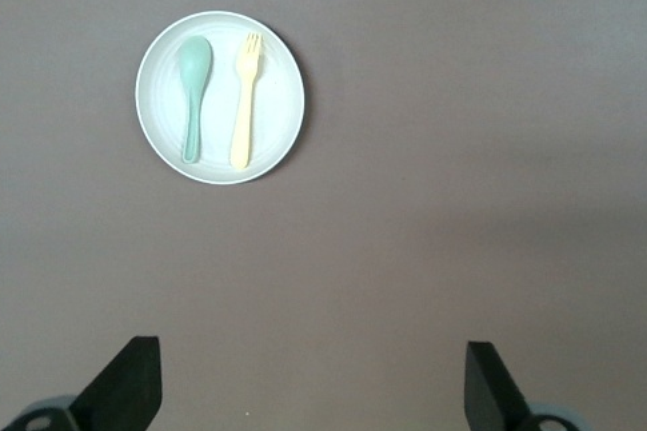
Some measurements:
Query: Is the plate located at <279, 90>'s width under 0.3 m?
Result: Yes.
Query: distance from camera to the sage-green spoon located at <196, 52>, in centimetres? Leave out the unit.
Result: 60.5
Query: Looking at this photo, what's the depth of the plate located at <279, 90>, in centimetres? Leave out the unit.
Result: 61.2
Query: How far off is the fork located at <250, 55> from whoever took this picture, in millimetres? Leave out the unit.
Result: 599
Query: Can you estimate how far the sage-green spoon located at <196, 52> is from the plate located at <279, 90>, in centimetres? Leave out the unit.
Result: 10.6
